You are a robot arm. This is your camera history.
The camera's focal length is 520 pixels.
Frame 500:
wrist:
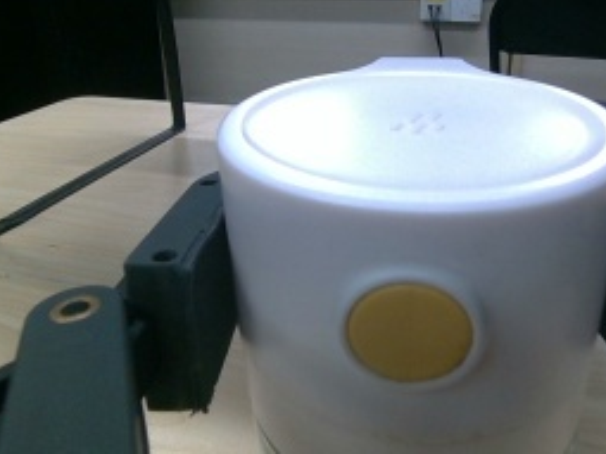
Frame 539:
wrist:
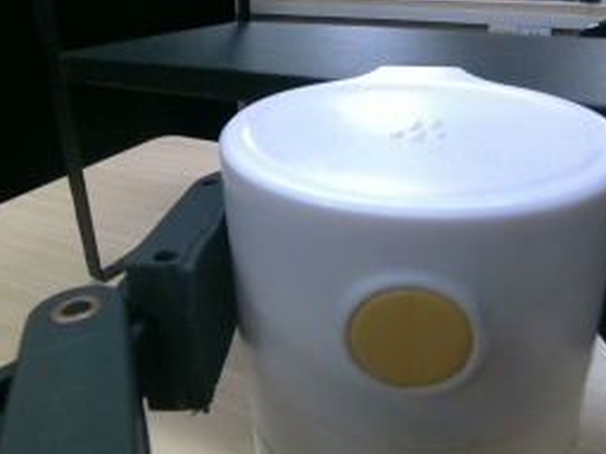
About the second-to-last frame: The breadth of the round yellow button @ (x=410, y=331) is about 1.6 centimeters.
